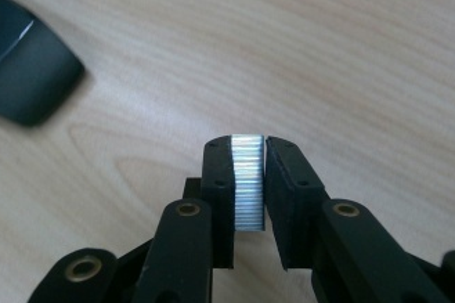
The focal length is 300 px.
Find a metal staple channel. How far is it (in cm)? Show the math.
Position in the image: (245, 143)
Endpoints: (247, 134), (247, 230)
Size in pixels = 230 − 134 = 96 px
Actual size ≈ 3.3 cm
Depth = focal length × actual size ÷ size in pixels = 300 × 3.3 ÷ 96 = 10.3 cm
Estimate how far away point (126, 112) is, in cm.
13.8
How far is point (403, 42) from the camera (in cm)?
14.4
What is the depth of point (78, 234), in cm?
12.3
